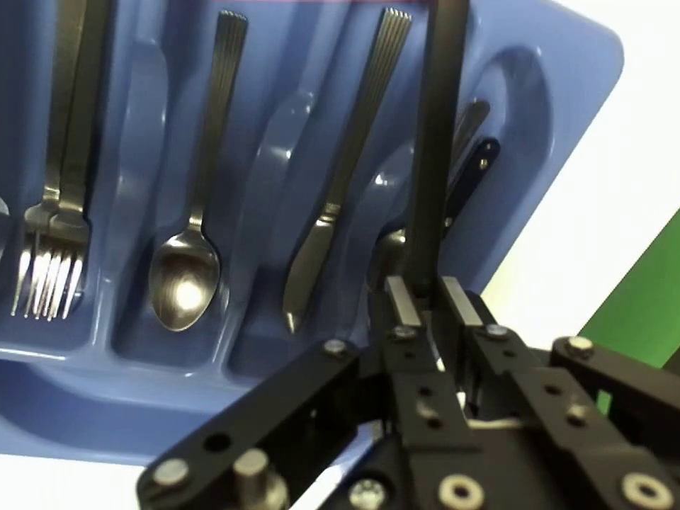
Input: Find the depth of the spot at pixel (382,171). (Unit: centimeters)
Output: 28.2 centimeters
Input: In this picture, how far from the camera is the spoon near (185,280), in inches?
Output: 11.2 inches
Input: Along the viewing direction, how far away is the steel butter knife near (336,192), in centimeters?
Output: 28.2 centimeters
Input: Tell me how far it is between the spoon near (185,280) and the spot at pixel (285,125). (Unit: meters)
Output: 0.108 meters
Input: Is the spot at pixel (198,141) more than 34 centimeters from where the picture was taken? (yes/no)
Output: no
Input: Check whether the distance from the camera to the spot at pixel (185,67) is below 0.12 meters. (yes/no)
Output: no
